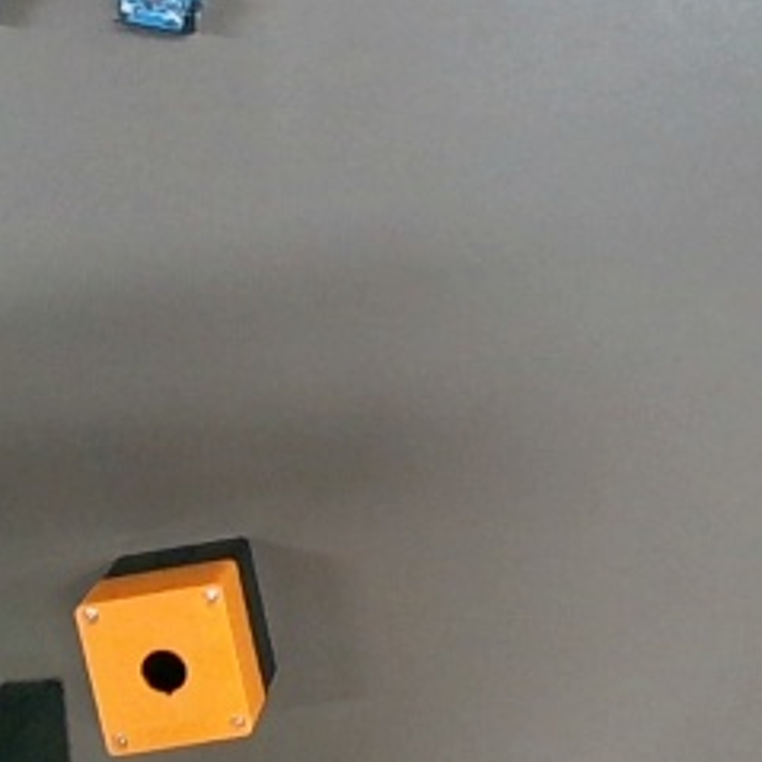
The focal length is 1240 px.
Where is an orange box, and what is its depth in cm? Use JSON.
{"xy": [176, 648], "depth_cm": 58.3}
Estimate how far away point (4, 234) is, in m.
0.621
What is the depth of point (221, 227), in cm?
62.1
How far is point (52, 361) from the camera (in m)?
0.630
